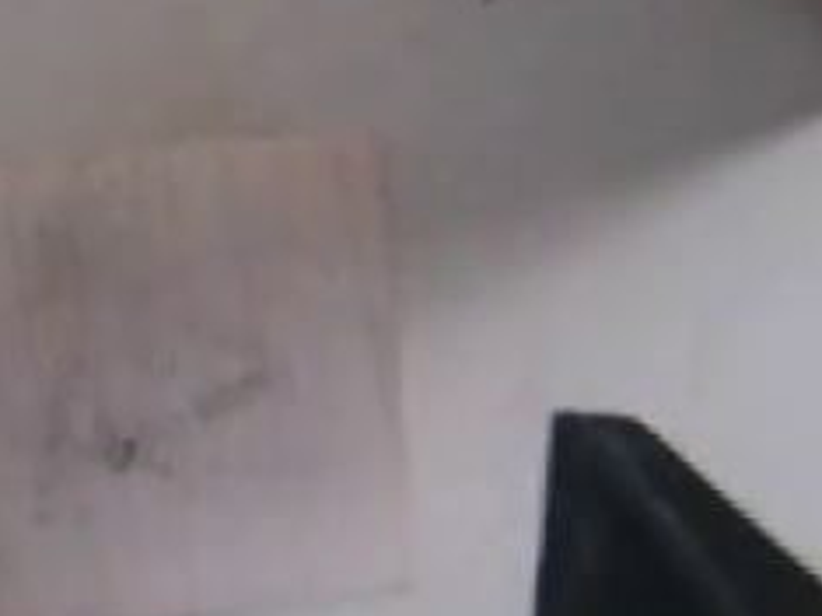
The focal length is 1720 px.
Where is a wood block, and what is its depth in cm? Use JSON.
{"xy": [173, 313], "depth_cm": 14.4}
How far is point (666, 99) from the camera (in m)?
0.195
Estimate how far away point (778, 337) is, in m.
0.196
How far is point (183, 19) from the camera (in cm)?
18.6
